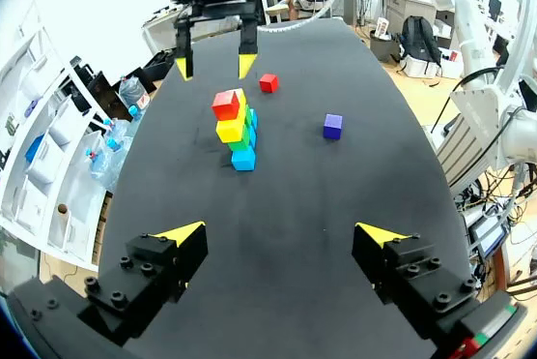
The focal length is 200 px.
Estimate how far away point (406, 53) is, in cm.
146.0
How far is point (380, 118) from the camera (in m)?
0.365
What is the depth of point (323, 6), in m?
1.727
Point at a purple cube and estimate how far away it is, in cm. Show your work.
Location: (332, 127)
Edges: (331, 138), (333, 114)
Size in the image = √((333 - 331)² + (138 - 114)²) = 24 px
Actual size ≈ 4.2 cm
Depth = focal length · actual size / size in the image = 200 · 4.2 / 24 = 35.0 cm
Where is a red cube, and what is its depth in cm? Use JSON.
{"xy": [225, 105], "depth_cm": 26.7}
